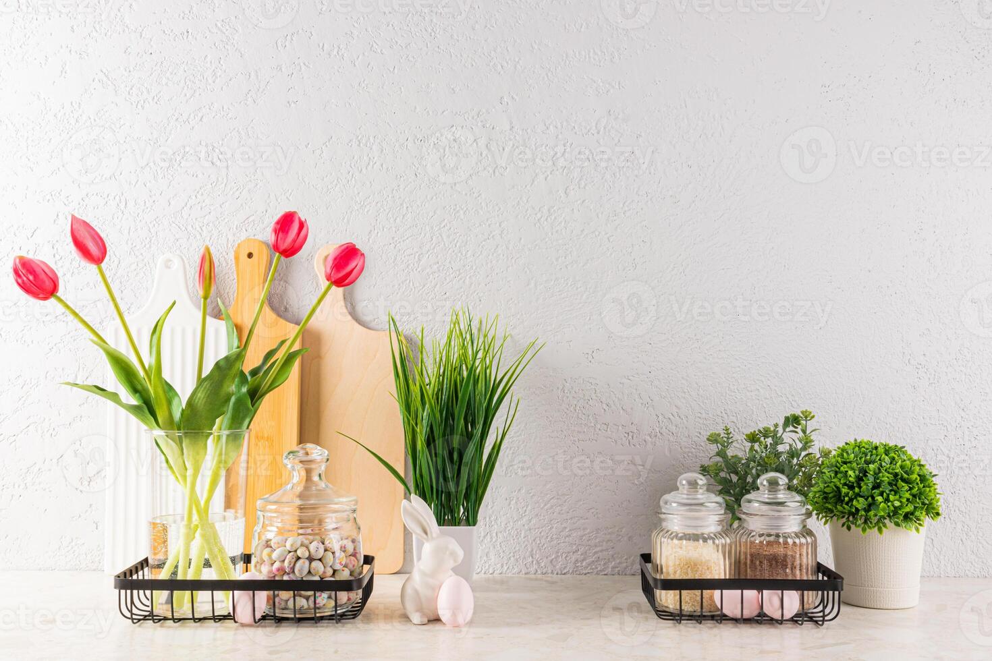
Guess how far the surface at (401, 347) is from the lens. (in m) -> Close to 1.498m.
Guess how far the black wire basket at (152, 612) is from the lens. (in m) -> Close to 1.279m.
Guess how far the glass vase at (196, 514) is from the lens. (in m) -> Close to 1.286m.
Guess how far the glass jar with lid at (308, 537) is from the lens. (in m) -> Close to 1.280m.
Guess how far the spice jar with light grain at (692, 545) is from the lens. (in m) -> Close to 1.303m.
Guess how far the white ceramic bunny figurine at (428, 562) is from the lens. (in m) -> Close to 1.288m.
